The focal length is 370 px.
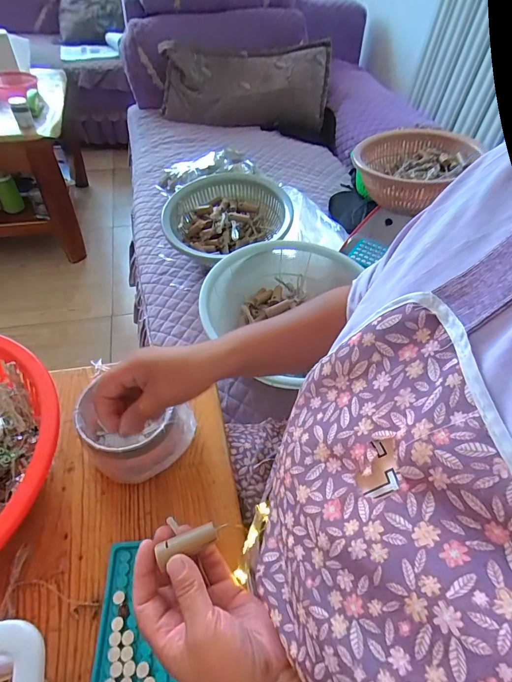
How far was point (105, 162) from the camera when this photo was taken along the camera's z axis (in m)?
2.024

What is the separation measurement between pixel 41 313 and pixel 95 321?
191 mm

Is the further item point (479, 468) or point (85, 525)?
point (85, 525)

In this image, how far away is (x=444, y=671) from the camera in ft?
0.514

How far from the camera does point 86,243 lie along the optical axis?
1604 millimetres

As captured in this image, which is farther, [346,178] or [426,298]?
[346,178]

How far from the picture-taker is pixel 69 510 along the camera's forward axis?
0.438 meters

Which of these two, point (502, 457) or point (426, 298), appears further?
point (426, 298)

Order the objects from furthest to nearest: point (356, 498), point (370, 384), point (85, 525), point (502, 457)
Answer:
1. point (85, 525)
2. point (370, 384)
3. point (356, 498)
4. point (502, 457)

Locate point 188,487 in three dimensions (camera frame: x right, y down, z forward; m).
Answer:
(-0.087, 0.188, 0.470)

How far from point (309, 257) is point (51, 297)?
109.8cm

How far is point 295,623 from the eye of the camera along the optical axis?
0.233 m

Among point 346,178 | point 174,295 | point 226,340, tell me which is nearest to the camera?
point 226,340

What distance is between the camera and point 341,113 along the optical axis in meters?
1.319

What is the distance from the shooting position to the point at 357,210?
99.7 cm

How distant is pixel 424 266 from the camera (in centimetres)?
24.8

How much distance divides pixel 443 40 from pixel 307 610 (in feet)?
5.144

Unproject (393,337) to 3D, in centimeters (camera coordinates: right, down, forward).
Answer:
(8.8, -0.2, 23.5)

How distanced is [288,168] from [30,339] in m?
1.041

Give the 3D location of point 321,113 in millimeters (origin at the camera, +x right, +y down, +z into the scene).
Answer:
(244, -845, 1359)

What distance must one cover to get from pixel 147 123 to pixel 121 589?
5.075 ft

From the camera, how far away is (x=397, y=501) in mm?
198

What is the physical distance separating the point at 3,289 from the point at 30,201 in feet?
1.142
